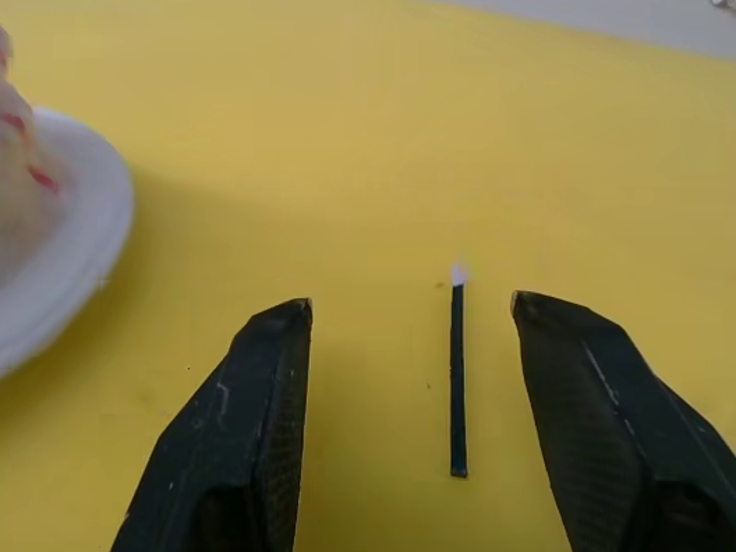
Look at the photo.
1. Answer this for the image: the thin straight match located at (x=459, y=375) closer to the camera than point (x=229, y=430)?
no
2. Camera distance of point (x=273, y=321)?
approx. 8.3 cm
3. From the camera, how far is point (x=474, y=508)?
approx. 9.0 cm
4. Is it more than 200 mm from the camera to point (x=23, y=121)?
no
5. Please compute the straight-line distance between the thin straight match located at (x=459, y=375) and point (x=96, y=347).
approx. 7.3 cm
